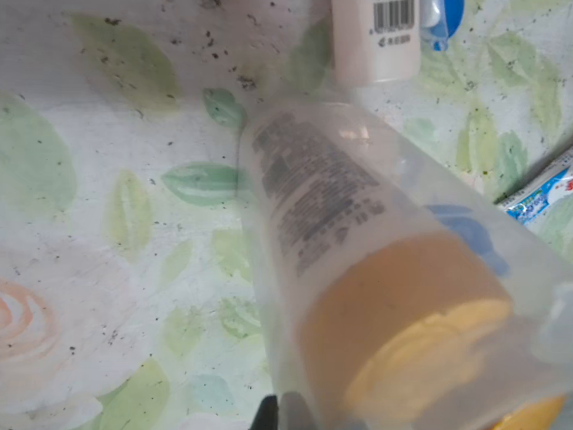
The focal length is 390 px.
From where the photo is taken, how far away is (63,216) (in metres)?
0.168

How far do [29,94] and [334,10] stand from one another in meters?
0.116

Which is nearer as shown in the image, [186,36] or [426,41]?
[186,36]

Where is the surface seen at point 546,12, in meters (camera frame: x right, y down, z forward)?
(0.135, -0.098, 0.191)

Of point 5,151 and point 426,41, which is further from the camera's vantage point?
point 426,41

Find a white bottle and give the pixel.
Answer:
[372,294]

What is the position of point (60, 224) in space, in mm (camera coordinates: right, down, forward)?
(-91, 3, 169)

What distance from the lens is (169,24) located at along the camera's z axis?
0.493 feet

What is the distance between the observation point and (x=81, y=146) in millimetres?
159

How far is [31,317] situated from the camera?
18.1cm

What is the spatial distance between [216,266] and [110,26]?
105 mm

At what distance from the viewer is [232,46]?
0.522ft

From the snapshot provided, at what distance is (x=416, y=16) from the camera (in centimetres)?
14.9

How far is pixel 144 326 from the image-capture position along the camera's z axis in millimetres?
198

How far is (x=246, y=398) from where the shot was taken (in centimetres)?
23.4

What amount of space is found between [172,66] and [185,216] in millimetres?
61

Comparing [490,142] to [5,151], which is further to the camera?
[490,142]

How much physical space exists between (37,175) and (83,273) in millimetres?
44

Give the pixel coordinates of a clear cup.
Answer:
(463, 282)
